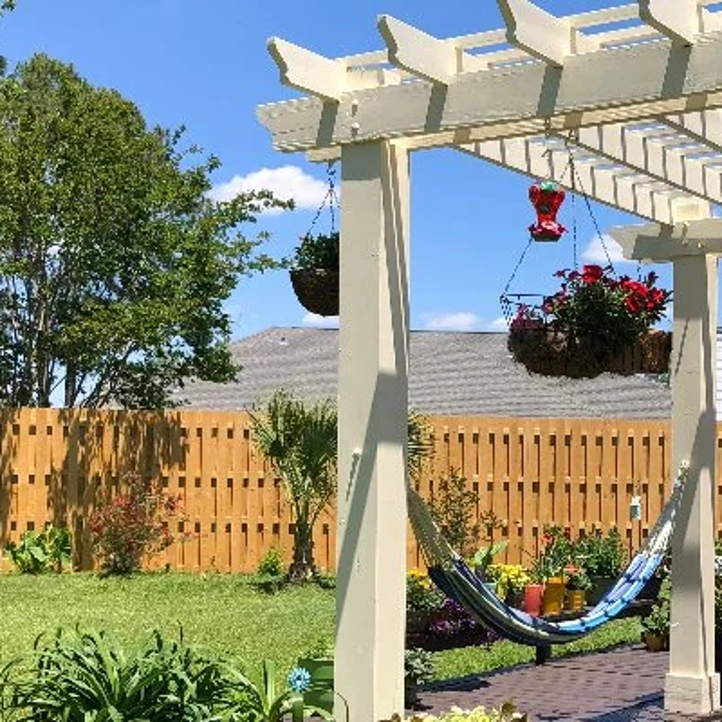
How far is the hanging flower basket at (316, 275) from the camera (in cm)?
559.0
